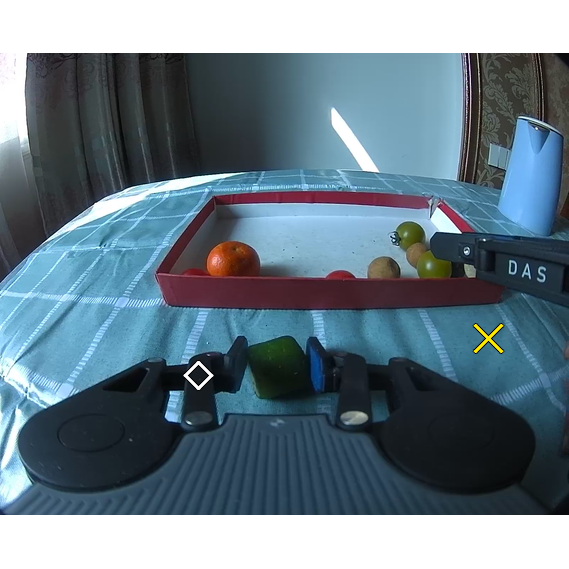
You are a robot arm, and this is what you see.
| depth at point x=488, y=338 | 159 mm |
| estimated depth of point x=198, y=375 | 82 mm |
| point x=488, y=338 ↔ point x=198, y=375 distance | 212 mm |
